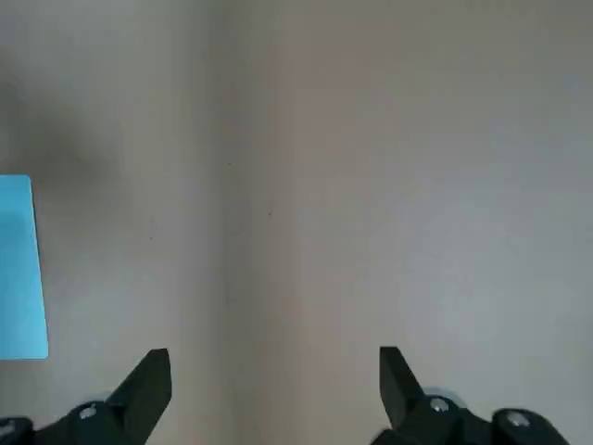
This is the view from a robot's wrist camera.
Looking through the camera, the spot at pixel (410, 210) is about 57.4 cm away.
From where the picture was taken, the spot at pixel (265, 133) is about 56.4 cm away.
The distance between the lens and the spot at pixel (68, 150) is 56.5 cm.
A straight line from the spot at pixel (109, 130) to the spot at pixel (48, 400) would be 46.8 cm long.
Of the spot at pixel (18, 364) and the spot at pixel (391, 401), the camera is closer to the spot at pixel (391, 401).
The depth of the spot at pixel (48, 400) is 60.5 cm.
